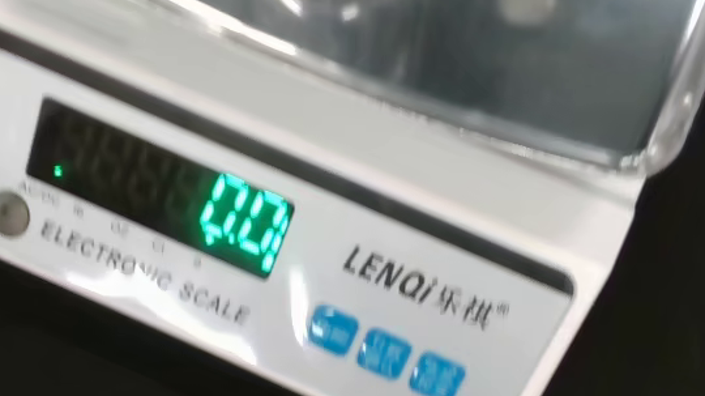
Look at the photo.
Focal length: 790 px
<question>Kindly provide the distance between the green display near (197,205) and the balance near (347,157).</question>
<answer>45 millimeters</answer>
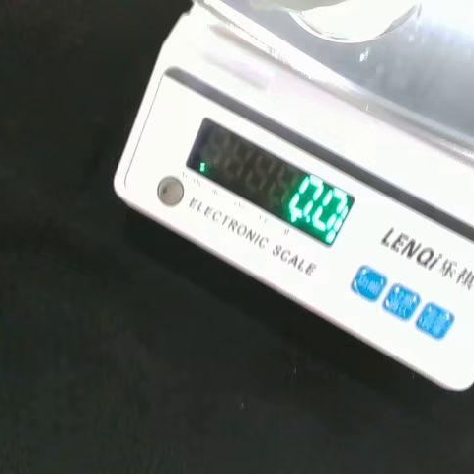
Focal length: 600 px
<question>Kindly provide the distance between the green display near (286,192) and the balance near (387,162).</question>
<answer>46 millimeters</answer>
